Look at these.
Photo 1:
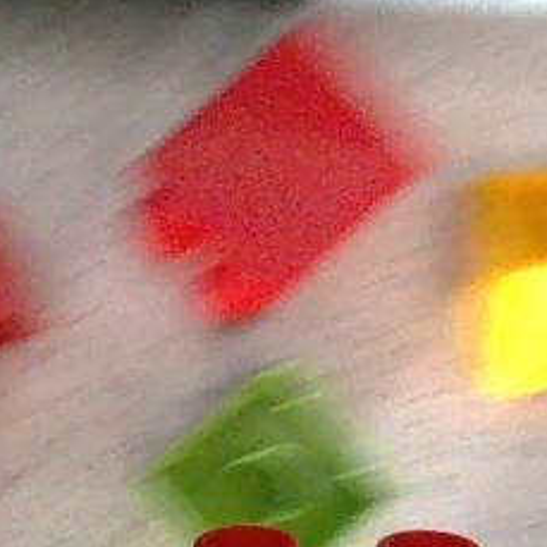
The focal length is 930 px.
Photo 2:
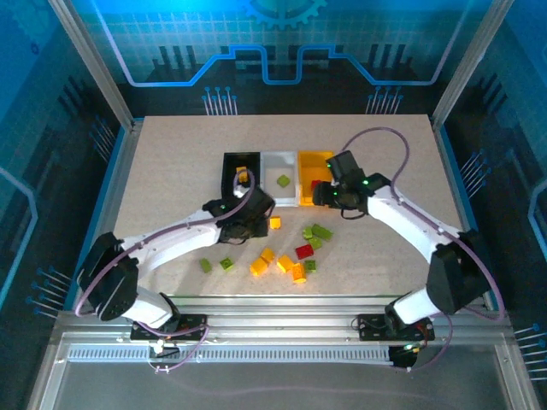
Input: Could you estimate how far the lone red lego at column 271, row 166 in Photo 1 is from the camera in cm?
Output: about 15.1 cm
